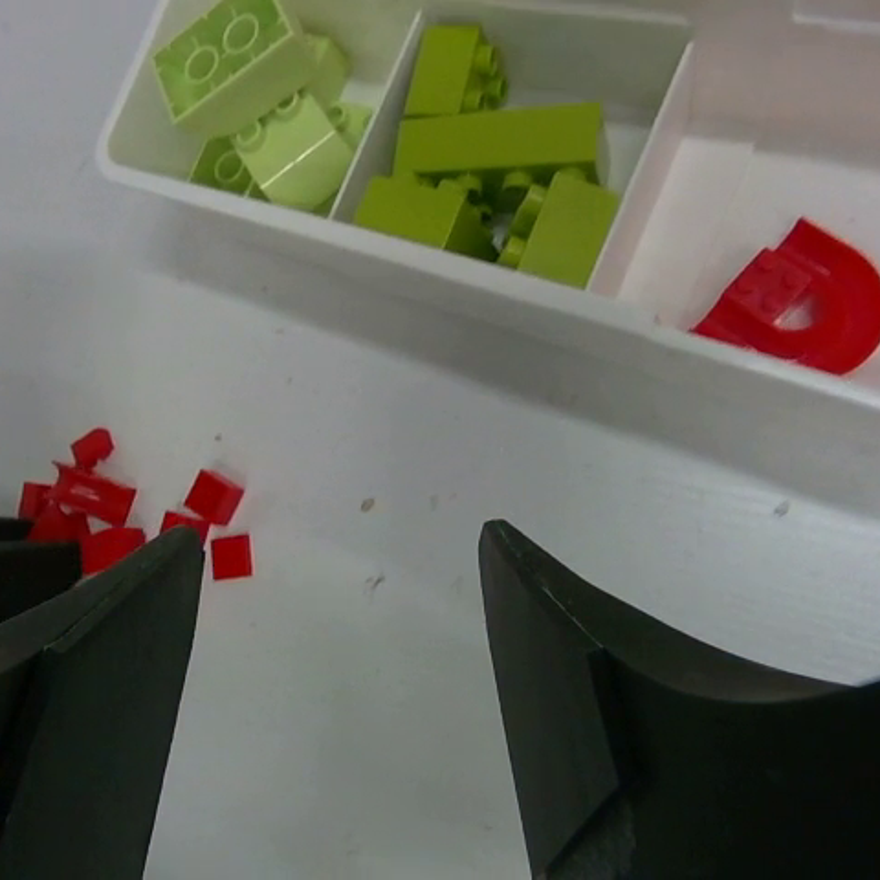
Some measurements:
If a left-to-right scan line sweeps across the photo, does it pass the gripper before or after the red lego at (217, 495)?
A) before
B) after
Answer:
B
If a printed copy of the photo were rotated by 180 degrees twice, where would the white tray at (758, 114) be, left or right?
A) left
B) right
Answer:
B
From the camera's point of view, which way should the gripper move to get away from the red lego at (217, 495), left or right?
A) left
B) right
Answer:
B
